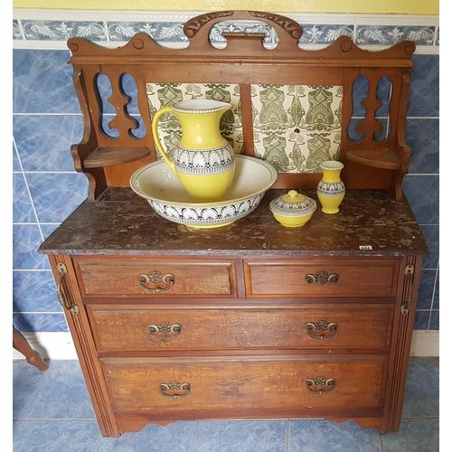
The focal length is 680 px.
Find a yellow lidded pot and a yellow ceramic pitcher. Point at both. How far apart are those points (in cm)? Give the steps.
Yellow lidded pot: at (293, 209), depth ≈ 181.1 cm
Yellow ceramic pitcher: at (200, 149), depth ≈ 181.9 cm
Difference across the image ≈ 29.6 cm
Depth difference = 181.9 − 181.1 = 0.8 cm
Distance = √(difference across the image² + depth difference²) = √(29.6² + 0.8²) = 29.6 cm
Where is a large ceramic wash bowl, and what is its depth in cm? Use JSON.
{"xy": [204, 212], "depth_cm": 178.5}
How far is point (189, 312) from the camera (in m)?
1.871
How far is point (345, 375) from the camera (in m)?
1.938
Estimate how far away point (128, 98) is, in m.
1.995
